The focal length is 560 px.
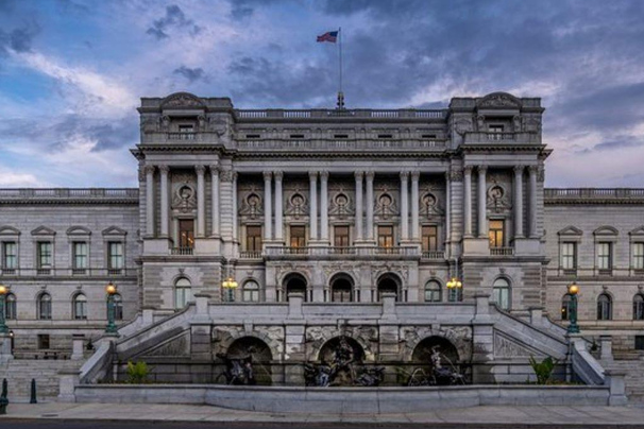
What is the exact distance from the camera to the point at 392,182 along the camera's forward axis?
168 ft

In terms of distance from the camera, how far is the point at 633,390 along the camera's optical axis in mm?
26337

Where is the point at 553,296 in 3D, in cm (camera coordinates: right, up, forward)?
(2139, -762, 5054)

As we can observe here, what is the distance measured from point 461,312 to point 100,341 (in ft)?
66.2

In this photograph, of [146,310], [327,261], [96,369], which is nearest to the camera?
[96,369]

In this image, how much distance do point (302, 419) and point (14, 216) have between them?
146ft

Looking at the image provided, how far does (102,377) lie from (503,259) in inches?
1262

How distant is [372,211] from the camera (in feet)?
164

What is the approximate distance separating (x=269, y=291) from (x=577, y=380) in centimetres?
2601

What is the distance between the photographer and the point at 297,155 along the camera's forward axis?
4979cm

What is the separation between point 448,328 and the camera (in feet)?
104

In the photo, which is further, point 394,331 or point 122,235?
point 122,235

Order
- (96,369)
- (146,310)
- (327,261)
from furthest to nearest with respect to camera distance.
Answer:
(327,261), (146,310), (96,369)

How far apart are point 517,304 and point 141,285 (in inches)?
1267

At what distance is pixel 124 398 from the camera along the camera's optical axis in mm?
24436

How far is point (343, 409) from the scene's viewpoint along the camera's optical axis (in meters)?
21.5

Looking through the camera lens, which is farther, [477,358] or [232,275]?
[232,275]

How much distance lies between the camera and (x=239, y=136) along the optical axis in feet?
170

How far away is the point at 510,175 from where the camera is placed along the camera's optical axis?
4904 cm

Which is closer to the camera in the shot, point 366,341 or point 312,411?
point 312,411

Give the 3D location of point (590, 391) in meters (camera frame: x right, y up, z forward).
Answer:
(11.57, -7.63, 23.50)

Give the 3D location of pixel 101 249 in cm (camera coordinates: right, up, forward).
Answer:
(-2066, -323, 5330)

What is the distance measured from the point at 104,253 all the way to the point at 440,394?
1573 inches
